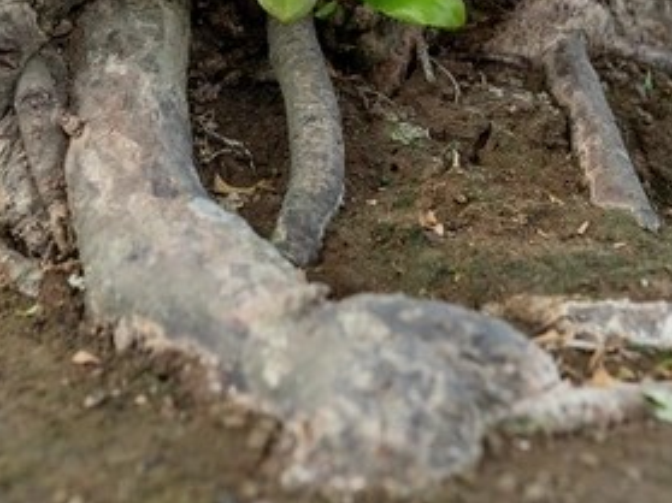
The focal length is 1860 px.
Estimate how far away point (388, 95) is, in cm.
110.6
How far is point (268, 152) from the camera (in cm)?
104.5
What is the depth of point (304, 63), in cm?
103.8
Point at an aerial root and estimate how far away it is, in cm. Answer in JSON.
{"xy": [251, 292], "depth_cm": 81.1}
